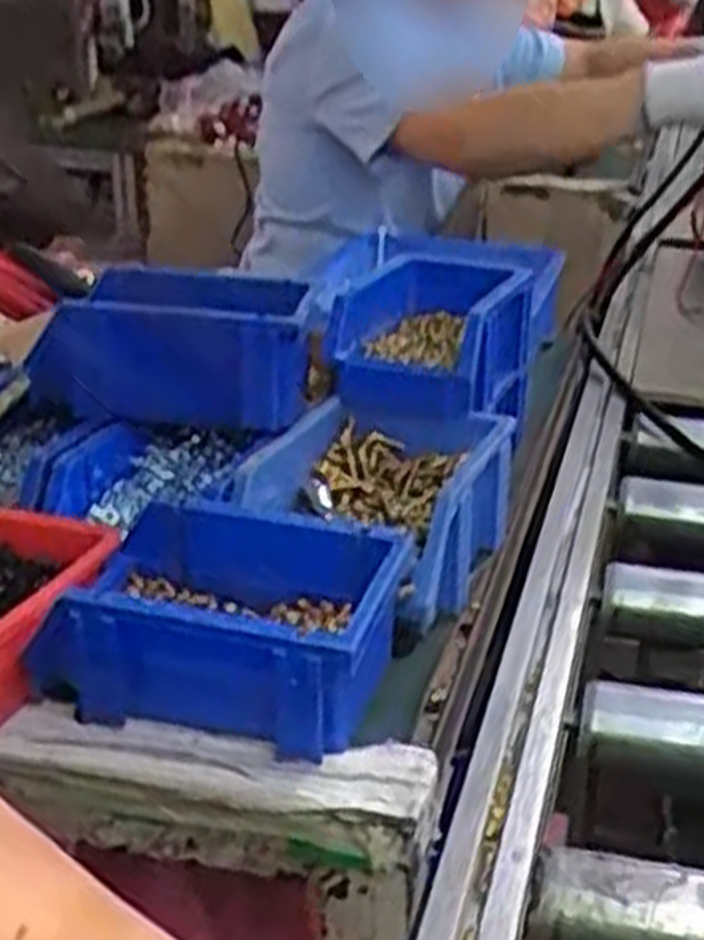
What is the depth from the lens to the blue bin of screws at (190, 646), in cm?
60.5
